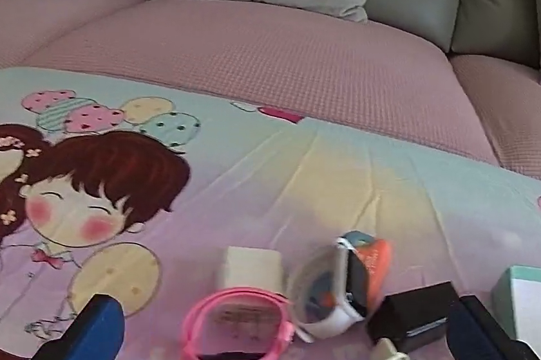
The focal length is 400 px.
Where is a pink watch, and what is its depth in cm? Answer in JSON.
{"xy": [239, 312], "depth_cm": 23.0}
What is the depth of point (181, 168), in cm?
33.6
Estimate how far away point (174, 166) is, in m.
0.336
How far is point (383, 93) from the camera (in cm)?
53.3
